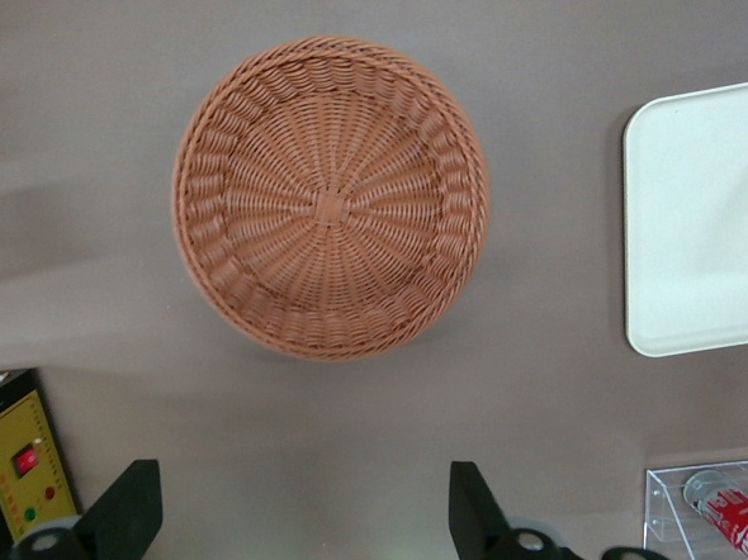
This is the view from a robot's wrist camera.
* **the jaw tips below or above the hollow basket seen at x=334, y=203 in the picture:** below
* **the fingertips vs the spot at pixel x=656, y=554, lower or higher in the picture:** higher
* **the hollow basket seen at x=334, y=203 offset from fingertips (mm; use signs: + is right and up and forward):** [+2, +103, +351]
